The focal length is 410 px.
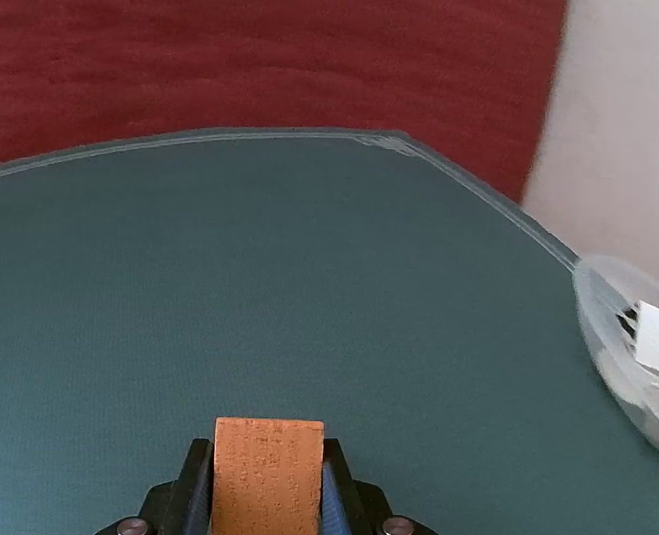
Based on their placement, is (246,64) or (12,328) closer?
(12,328)

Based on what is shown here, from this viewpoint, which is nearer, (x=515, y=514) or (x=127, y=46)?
(x=515, y=514)

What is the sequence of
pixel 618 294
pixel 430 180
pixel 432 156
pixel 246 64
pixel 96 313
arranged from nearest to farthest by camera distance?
1. pixel 96 313
2. pixel 618 294
3. pixel 430 180
4. pixel 432 156
5. pixel 246 64

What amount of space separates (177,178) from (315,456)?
26.1cm

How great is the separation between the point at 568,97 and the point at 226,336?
0.993 metres

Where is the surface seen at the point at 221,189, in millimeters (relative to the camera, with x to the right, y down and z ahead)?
(-76, -58, 288)

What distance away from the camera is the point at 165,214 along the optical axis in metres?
0.250

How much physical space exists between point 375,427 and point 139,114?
47.0cm

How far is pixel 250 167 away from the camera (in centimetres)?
33.2

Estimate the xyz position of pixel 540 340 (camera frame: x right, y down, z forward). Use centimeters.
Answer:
(11.5, 3.4, 19.8)

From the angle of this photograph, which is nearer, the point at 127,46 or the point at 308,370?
the point at 308,370

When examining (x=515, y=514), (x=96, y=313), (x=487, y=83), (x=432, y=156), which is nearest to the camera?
(x=515, y=514)

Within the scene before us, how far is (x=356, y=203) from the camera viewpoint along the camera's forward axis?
11.66 inches

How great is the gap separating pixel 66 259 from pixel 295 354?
14.4 cm

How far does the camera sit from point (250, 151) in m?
0.365

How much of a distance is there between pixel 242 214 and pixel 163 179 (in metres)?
0.088

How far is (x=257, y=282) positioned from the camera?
199mm

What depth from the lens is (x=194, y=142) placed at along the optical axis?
1.235 ft

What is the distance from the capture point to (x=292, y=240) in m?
0.238

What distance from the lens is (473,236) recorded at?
28.5cm

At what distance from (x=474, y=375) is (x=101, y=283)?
0.183 meters

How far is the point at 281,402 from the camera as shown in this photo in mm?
141

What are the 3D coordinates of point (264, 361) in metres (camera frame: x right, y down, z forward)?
(-0.026, 0.037, 0.157)
